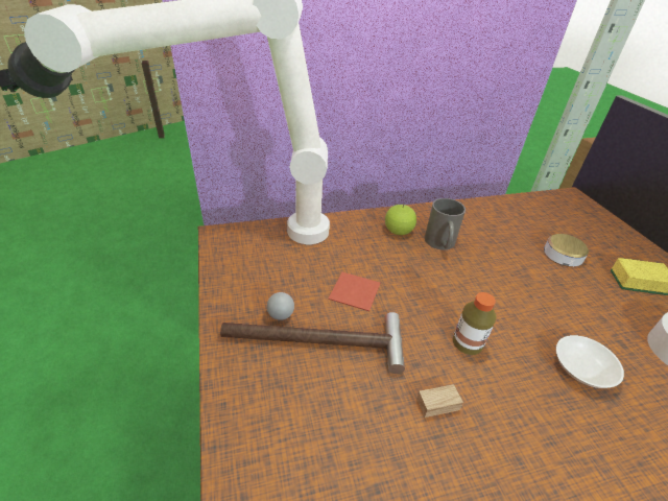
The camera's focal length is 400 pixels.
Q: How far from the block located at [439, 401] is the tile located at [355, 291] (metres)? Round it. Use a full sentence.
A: The tile located at [355, 291] and the block located at [439, 401] sit about 0.27 meters from each other.
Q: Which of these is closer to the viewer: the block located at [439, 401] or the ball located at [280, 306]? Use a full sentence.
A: Comparing the block located at [439, 401] and the ball located at [280, 306], the smaller distance from the camera belongs to the block.
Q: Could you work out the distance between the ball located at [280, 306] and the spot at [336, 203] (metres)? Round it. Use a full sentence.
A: Measured in 3D, the distance from the ball located at [280, 306] to the spot at [336, 203] is 0.70 meters.
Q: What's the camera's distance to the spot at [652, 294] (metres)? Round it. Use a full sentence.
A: From the lens, the spot at [652, 294] is about 0.84 meters away.
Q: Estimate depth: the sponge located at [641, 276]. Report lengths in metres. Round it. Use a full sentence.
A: The z-distance from the camera to the sponge located at [641, 276] is 0.82 meters.
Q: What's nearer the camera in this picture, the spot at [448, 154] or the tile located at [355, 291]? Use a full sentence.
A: Measured from the camera, the closer of the spot at [448, 154] and the tile located at [355, 291] is the tile located at [355, 291].
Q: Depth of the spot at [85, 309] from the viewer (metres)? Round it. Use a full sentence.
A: The spot at [85, 309] appears at a camera distance of 1.82 meters.
